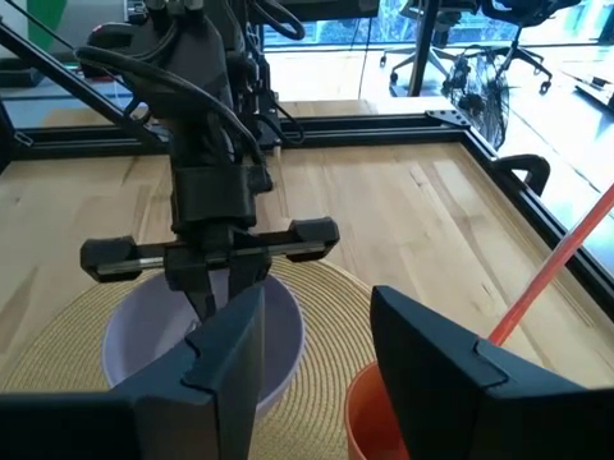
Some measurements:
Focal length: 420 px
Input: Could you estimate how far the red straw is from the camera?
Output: about 8.1 in
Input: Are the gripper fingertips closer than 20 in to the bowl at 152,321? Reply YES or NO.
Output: YES
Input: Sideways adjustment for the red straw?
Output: right 5.2 in
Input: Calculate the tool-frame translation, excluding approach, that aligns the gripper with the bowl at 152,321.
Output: left 4.7 in / down 5.3 in
